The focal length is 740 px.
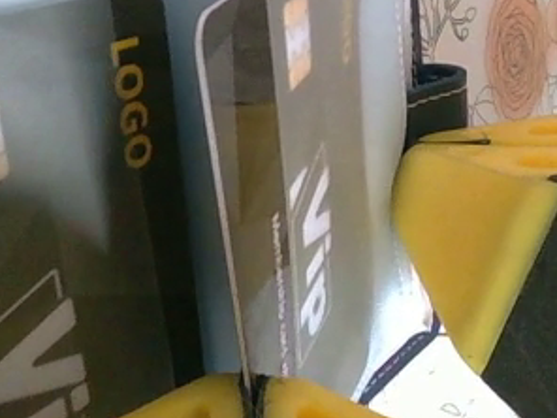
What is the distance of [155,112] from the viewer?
84 mm

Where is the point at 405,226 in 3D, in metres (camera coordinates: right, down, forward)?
(0.024, 0.003, 0.139)

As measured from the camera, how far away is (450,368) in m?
0.189

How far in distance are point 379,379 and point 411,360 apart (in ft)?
0.041

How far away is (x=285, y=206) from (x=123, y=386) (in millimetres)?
30

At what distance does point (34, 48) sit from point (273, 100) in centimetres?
3.1

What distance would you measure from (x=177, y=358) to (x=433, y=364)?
0.103 m

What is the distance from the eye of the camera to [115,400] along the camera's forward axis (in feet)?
0.285

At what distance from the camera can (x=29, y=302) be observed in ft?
0.250

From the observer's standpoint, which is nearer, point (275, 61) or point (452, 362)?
point (275, 61)

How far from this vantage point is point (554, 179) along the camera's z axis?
11.2 cm

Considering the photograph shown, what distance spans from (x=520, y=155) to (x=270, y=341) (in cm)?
5.8

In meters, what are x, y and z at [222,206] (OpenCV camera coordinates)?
(-0.007, 0.000, 0.085)

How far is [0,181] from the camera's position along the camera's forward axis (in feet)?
0.233

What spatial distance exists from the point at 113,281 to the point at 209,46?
29mm

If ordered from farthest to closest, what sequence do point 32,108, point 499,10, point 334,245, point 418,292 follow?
point 499,10
point 418,292
point 334,245
point 32,108

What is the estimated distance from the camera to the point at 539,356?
0.388ft

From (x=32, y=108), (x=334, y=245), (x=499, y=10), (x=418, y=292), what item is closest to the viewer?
(x=32, y=108)

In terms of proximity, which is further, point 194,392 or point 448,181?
point 448,181

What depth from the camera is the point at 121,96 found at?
8.0 cm

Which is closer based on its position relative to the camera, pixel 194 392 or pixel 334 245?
pixel 194 392

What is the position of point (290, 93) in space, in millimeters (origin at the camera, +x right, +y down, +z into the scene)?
(2, -15, 95)

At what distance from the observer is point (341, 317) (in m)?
0.121
